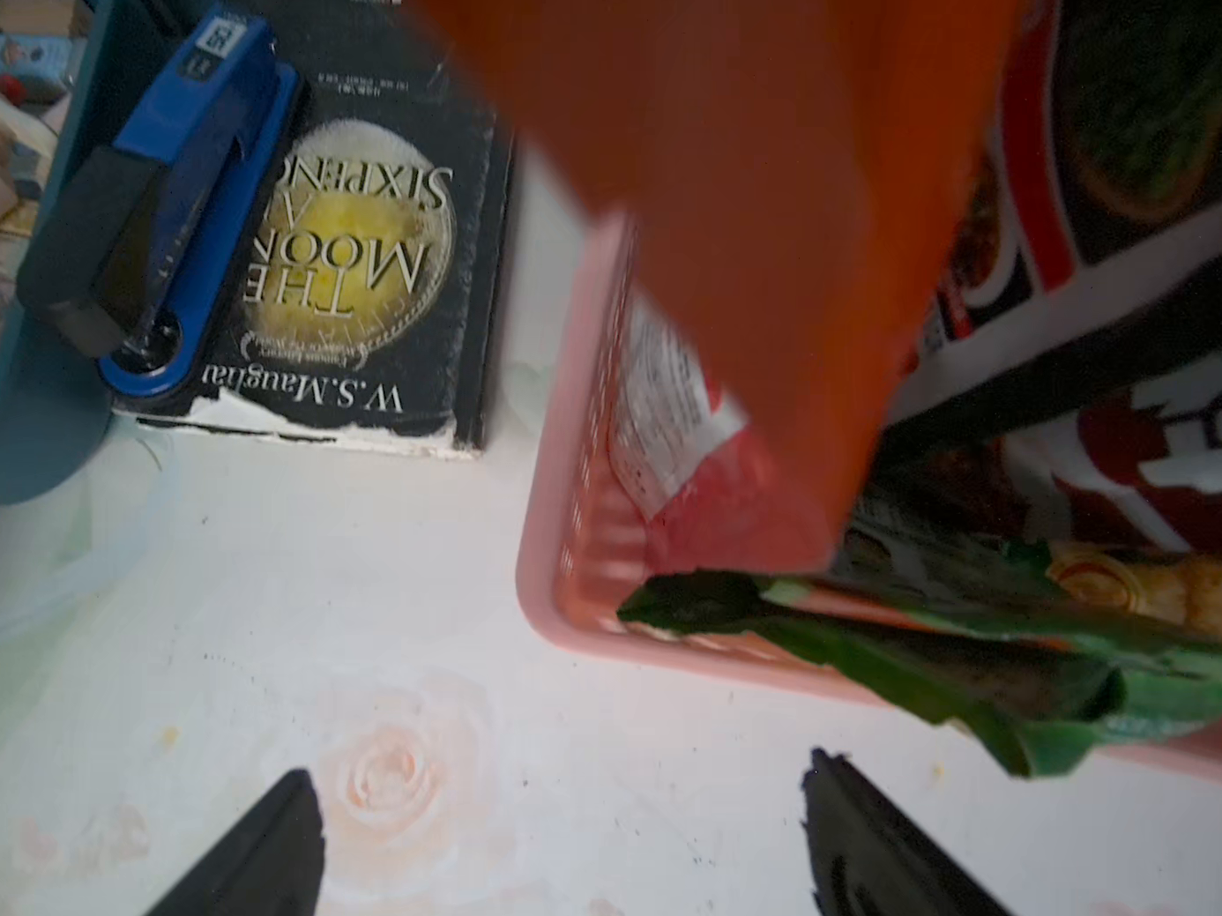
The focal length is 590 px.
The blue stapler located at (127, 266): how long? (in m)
0.143 metres

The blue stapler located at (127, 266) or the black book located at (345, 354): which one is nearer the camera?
the blue stapler

